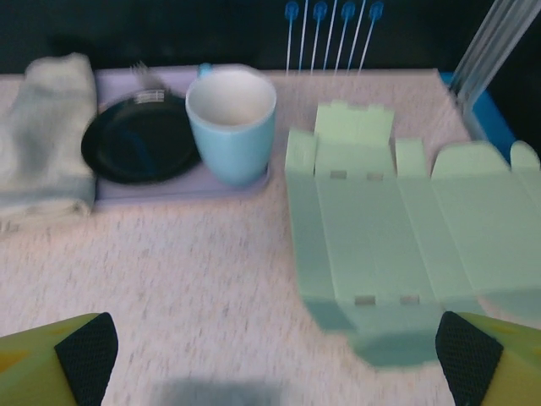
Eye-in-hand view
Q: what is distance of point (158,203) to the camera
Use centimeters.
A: It's roughly 36.3 centimeters from the lens.
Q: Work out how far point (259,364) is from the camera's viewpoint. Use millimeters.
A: Looks like 281 millimeters.
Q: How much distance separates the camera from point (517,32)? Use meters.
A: 0.421 meters, roughly.
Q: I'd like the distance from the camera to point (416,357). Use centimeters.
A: 26.8 centimeters, roughly.
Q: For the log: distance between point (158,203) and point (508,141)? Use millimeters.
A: ~462 millimeters
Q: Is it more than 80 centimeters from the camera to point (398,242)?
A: No.
